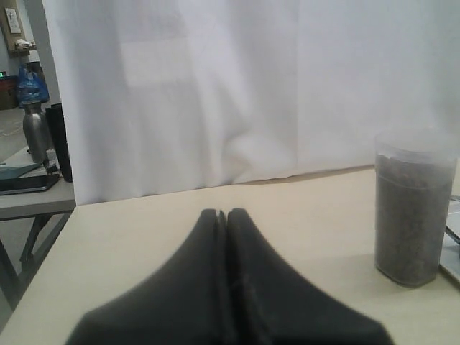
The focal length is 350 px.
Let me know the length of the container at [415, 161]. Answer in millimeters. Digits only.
188
